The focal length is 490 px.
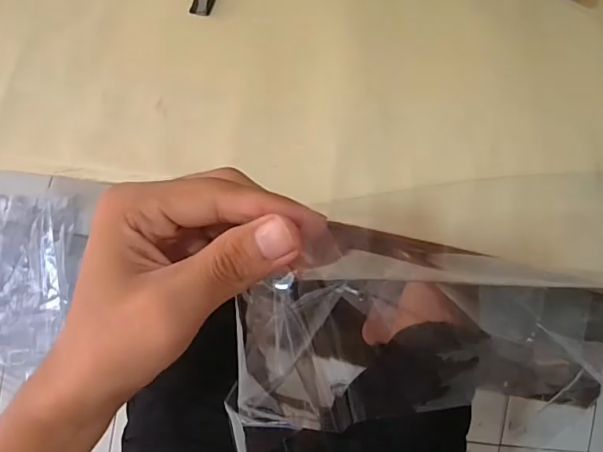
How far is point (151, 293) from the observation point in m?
0.167

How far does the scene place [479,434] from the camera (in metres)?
1.075

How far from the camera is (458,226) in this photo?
0.935ft

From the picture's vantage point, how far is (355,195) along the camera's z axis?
282 mm

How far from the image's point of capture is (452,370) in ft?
1.377

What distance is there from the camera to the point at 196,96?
0.289m

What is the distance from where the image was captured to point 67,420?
0.191 metres
